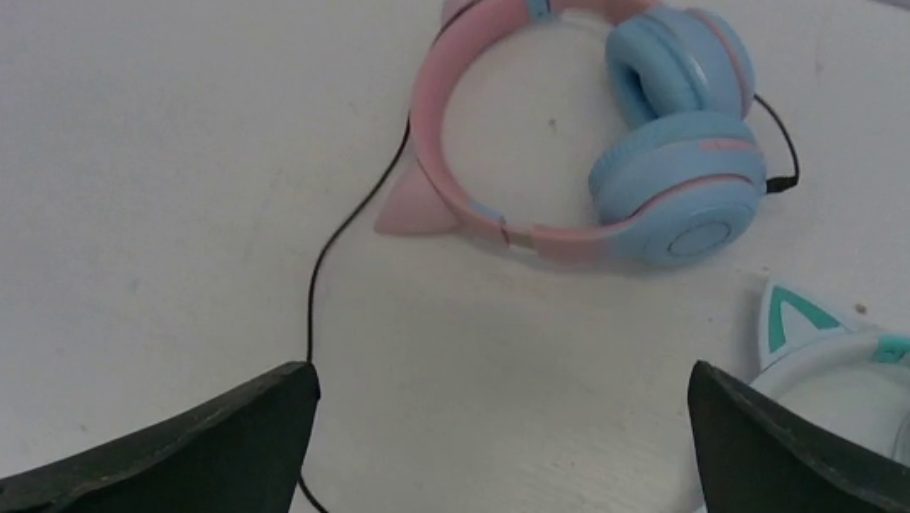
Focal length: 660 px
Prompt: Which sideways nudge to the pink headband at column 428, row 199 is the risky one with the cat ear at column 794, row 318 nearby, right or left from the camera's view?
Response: right

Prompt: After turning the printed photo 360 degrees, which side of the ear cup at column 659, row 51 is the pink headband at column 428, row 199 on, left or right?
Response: left

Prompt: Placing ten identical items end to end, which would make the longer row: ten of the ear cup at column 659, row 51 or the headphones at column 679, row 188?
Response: the headphones

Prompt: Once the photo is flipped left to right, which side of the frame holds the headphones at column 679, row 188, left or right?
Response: left

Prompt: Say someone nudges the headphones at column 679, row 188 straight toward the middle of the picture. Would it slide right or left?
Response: left

